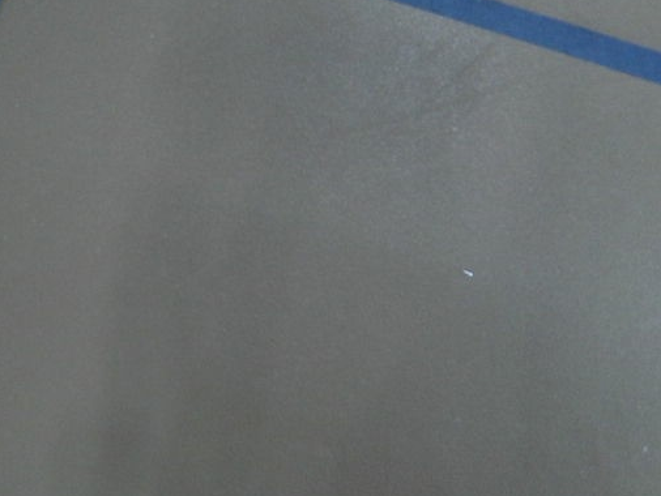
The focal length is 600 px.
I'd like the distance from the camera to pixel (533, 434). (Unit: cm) 16.6 centimeters
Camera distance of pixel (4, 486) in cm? 15.4 centimeters
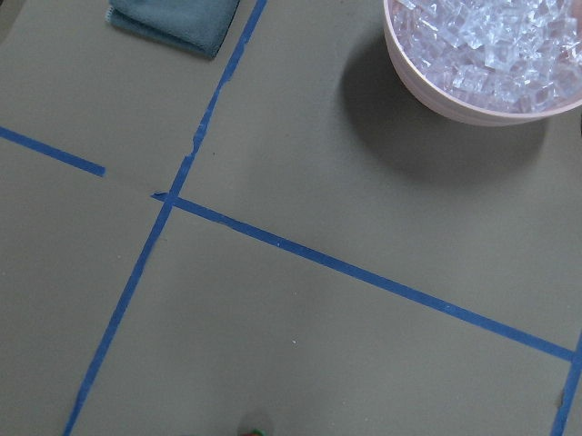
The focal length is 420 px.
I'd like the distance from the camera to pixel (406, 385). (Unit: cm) 37.1 centimeters
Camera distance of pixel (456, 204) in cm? 39.4 centimeters
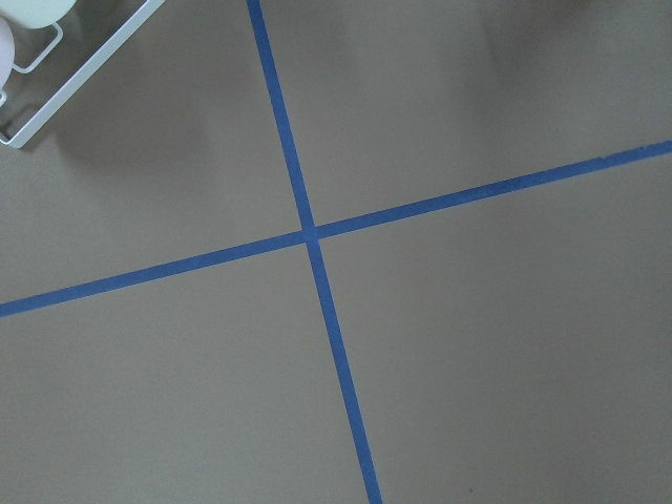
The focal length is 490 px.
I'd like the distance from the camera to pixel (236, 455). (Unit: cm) 37.5 centimeters
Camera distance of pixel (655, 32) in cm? 37.8 centimeters
